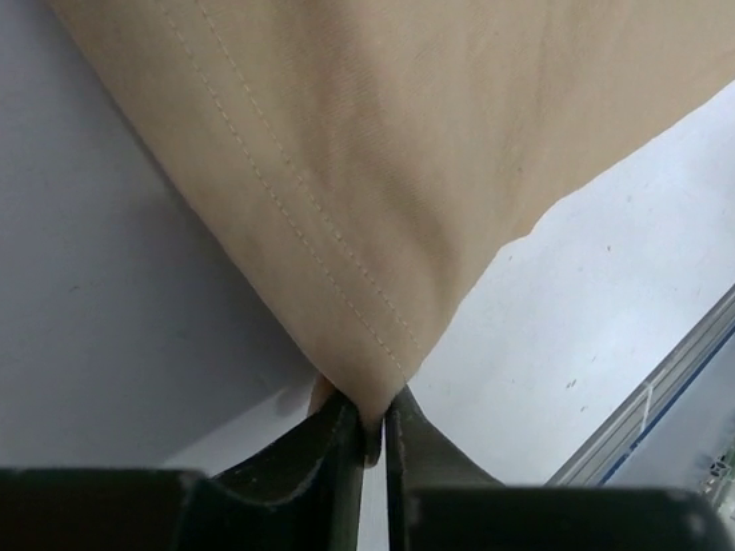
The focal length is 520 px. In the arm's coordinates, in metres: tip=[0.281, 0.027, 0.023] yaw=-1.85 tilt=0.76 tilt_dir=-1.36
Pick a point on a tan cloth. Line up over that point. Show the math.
Tan cloth: pixel (362, 146)
Going straight down, the gripper lands at: (340, 356)
Offset right in the image: about 0.007 m
Offset up in the image: about 0.063 m
Image right, in the arm's axes = (cos(yaw), sin(yaw)) = (cos(-1.85), sin(-1.85)) = (-0.276, -0.961)
Image up, in the arm's axes = (-sin(yaw), cos(yaw)) = (0.961, -0.276)
Move = offset right * image right + offset up * image up = 0.007 * (-0.276, -0.961) + 0.063 * (0.961, -0.276) = (0.059, -0.024) m
New position = tip + move = (0.281, 0.027) + (0.059, -0.024) = (0.340, 0.003) m
Distance to move = sqrt(0.059^2 + (-0.024)^2) = 0.064 m
Lined up already (within 0.02 m)? 0.064 >= 0.02, so no
